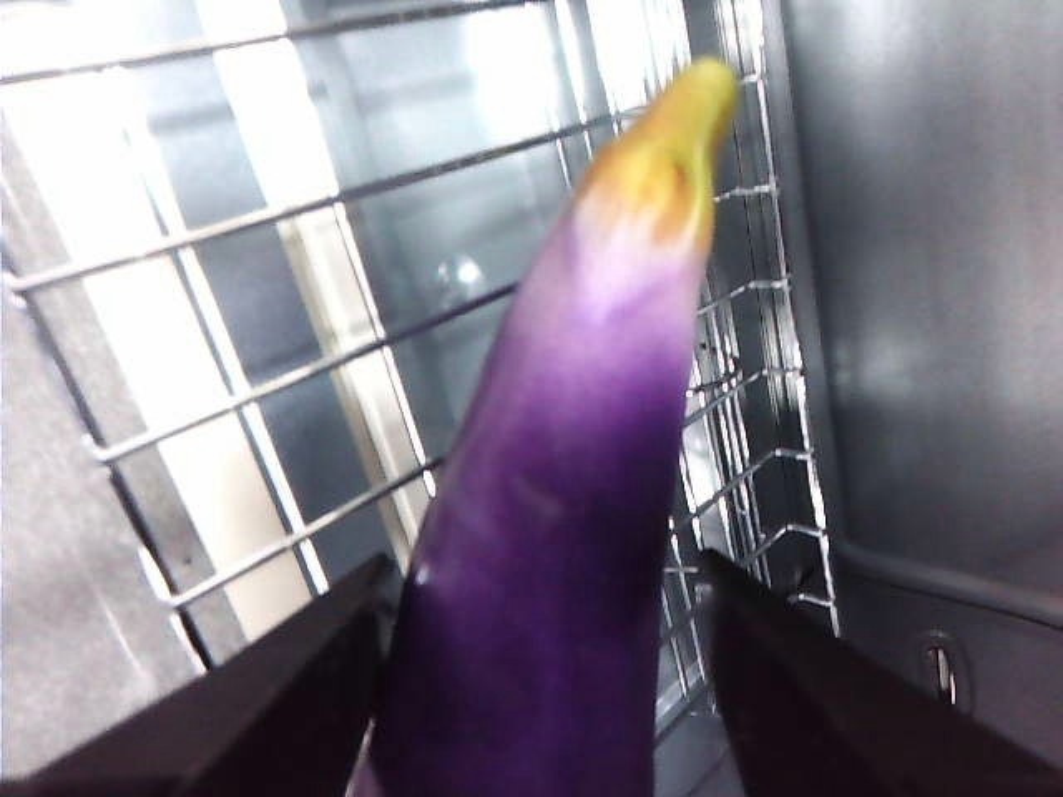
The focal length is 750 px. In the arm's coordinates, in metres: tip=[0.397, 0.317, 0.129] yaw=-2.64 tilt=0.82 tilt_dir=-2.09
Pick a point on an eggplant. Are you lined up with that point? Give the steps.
Eggplant: at (565, 498)
Spot straight below the gripper: (550, 576)
Gap right in the image ≈ -0.012 m (measured parallel to the ground, though from here the point appears right of the landing spot)
Gap up in the image ≈ 0.014 m
Image right, in the arm's axes = (cos(yaw), sin(yaw)) = (cos(-2.64), sin(-2.64)) = (-0.877, -0.481)
Image up, in the arm's axes = (-sin(yaw), cos(yaw)) = (0.481, -0.877)
Move = gap right × image right + gap up × image up = -0.012 × (-0.877, -0.481) + 0.014 × (0.481, -0.877) = (0.017, -0.007) m
New position = tip + move = (0.397, 0.317) + (0.017, -0.007) = (0.414, 0.310) m
Length of the move = √(0.017² + (-0.007)²) = 0.018 m
Lined up (within 0.02 m)? 0.018 < 0.02, so yes
